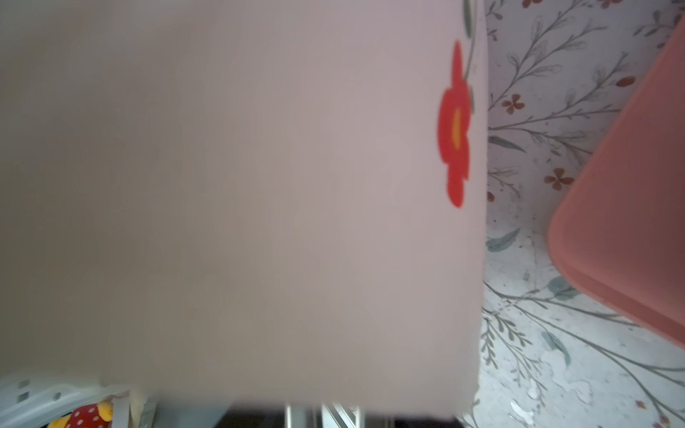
I want to know how far the spot at pixel [501, 387] is from the camera. In mm, please.
Answer:
~176 mm.
I want to know how far the spot at pixel [553, 146] is from the camera. In mm, please.
Answer:
~169 mm.
I want to know how far the spot at pixel [562, 363] is from the camera. In mm, please.
Answer:
~158 mm.
I want to know how far the spot at pixel [518, 70] is from the camera. In mm, please.
Answer:
~186 mm.
I want to know how far the spot at pixel [559, 255] is from the camera. In mm, please.
Answer:
~157 mm.
I want to know how far the spot at pixel [109, 408] is from the camera. In mm, please.
Answer:
~512 mm.
Say the depth of the spot at pixel [490, 33]. In mm, please.
Answer:
~200 mm.
